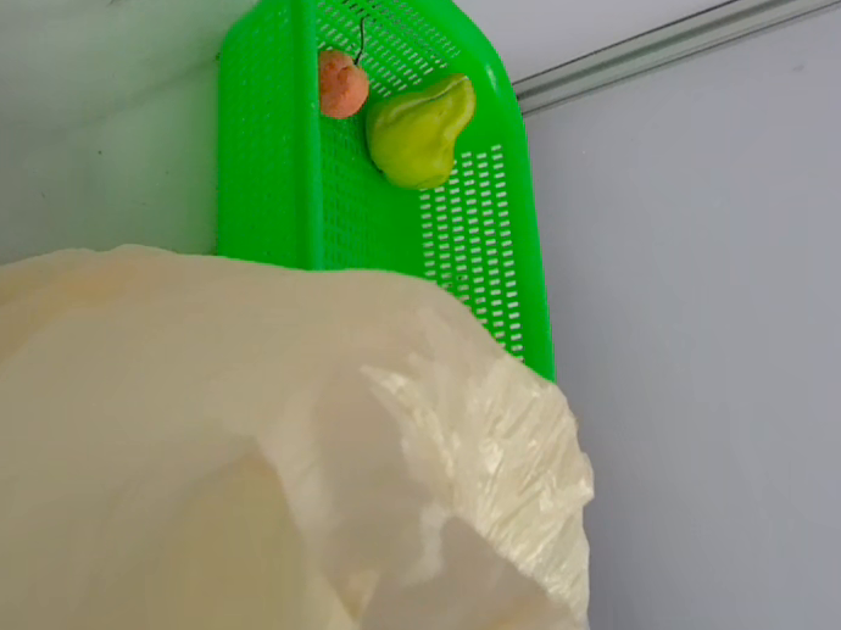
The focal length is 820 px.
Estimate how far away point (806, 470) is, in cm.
75.6
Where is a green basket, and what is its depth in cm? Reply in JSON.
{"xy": [315, 213], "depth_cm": 38.6}
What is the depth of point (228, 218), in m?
0.453
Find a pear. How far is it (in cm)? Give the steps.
Pixel: (421, 122)
Edges: (371, 157), (469, 121)
Apparent span = √((469 − 371)² + (157 − 121)²) = 104 px
Physical span ≈ 7.5 cm
Depth = focal length × physical span / apparent span = 820 × 7.5 / 104 = 59.1 cm
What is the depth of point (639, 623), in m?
0.817
